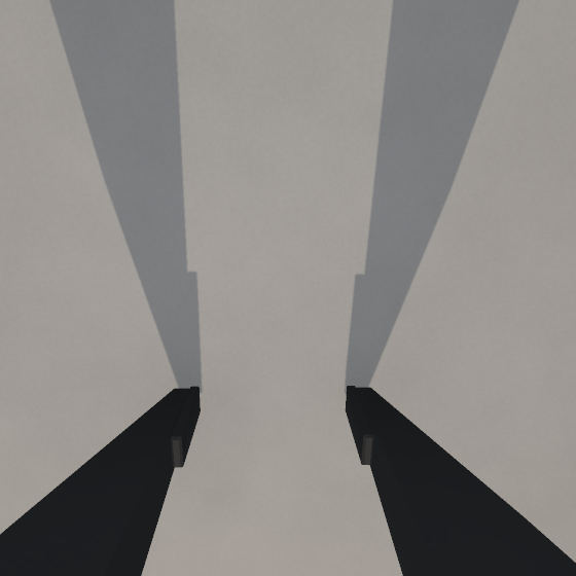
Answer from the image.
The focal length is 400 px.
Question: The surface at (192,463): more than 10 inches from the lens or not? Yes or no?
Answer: no

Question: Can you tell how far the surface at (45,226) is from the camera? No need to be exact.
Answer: 4 inches

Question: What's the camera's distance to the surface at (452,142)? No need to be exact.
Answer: 4 inches

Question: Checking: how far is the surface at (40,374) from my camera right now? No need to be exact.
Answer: 4 inches

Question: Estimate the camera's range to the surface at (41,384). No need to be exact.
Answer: 4 inches

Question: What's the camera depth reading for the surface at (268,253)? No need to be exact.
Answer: 4 inches

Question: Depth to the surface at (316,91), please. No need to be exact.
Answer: 3 inches

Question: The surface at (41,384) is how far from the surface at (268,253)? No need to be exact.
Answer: 3 inches

